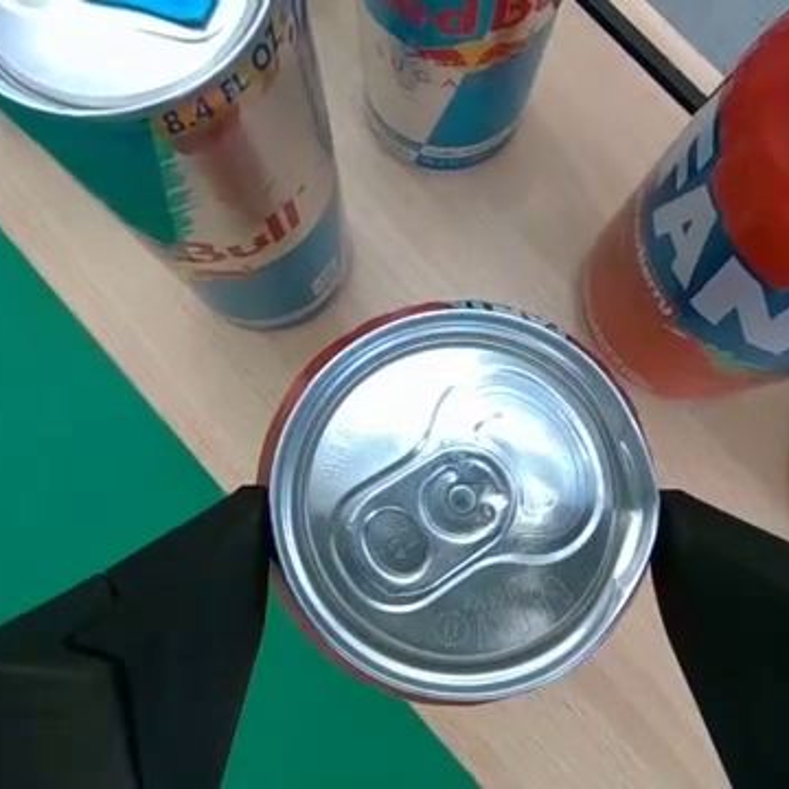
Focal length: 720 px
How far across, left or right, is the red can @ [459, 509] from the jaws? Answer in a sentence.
Measured left/right from the fingertips, the red can @ [459, 509] sits 0.2cm to the left.
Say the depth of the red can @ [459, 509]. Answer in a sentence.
Looking through the camera, the red can @ [459, 509] is about 9.4cm away.
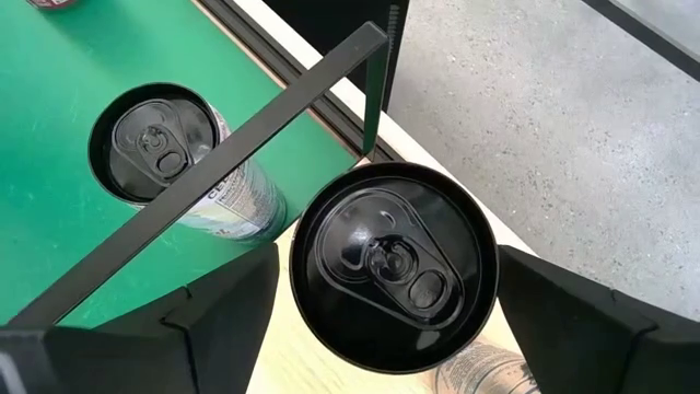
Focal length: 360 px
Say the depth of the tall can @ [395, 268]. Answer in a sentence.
Looking through the camera, the tall can @ [395, 268] is about 9.5cm away.
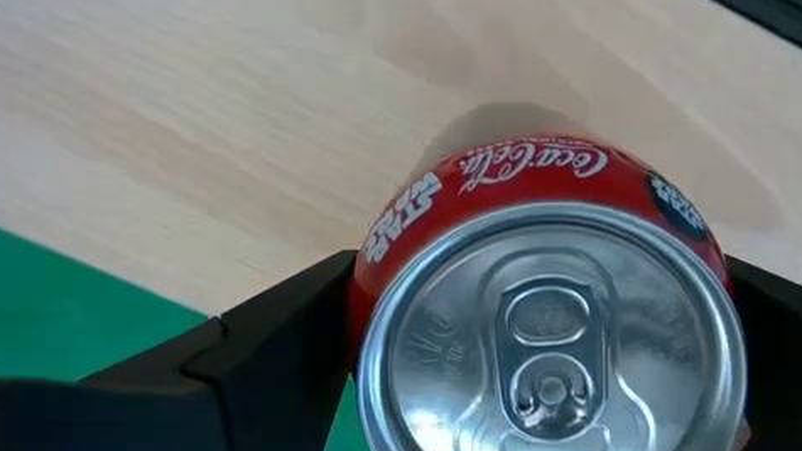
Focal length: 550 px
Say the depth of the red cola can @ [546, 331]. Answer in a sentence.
Looking through the camera, the red cola can @ [546, 331] is about 8.2cm away.
